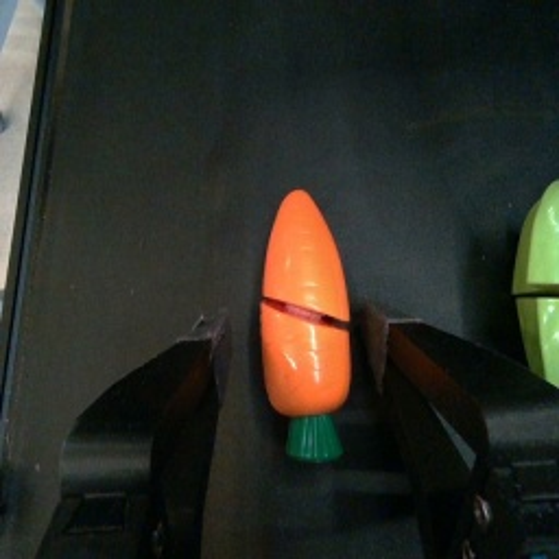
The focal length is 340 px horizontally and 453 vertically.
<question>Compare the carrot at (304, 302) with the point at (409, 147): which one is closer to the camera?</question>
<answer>Looks like the carrot at (304, 302).</answer>
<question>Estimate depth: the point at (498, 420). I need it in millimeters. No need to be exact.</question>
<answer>The point at (498, 420) sits about 71 millimetres away.</answer>
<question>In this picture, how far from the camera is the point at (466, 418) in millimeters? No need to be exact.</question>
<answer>That's 77 millimetres.</answer>
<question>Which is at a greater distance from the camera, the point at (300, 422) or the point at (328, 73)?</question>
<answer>The point at (328, 73) is further away.</answer>
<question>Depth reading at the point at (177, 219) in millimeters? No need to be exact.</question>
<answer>Somewhere near 172 millimetres.</answer>
